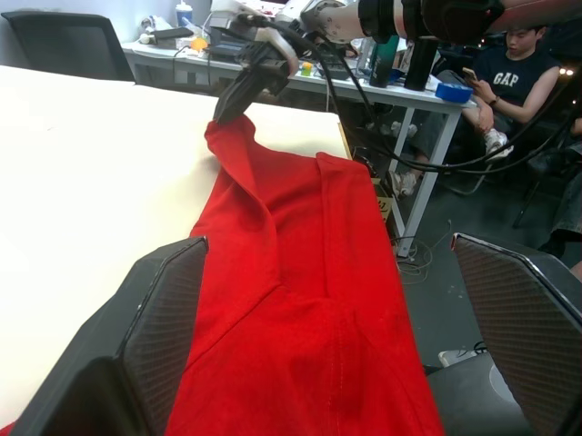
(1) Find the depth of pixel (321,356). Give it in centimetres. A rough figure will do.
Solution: Measured from the camera, pixel (321,356) is 19cm away.
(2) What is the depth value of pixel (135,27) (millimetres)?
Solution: Along the camera's viewing axis, pixel (135,27) is 1142mm out.
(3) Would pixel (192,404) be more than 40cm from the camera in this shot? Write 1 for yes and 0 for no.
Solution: 0
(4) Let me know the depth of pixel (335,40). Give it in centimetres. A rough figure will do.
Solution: The camera is separated from pixel (335,40) by 43cm.
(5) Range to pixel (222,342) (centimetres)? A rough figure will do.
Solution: From the viewpoint of this photo, pixel (222,342) is 19cm away.
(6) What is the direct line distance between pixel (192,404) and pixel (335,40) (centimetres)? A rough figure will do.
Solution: Straight-line distance, pixel (192,404) to pixel (335,40): 42cm.
